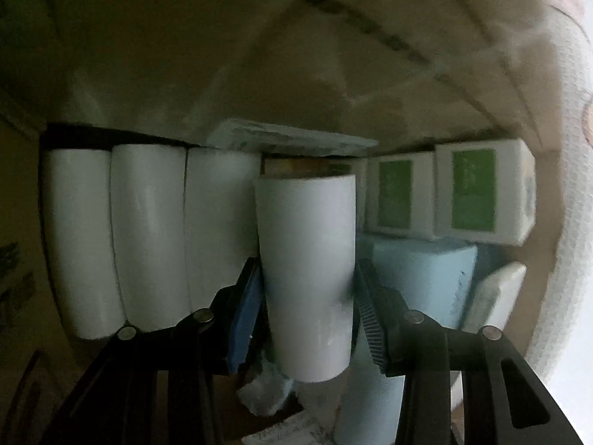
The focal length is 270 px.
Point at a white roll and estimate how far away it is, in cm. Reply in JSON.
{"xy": [147, 181], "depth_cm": 12.2}
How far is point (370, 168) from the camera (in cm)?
17.0
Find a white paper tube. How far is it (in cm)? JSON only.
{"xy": [305, 216], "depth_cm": 9.6}
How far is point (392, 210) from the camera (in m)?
0.156
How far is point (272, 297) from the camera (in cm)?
10.9
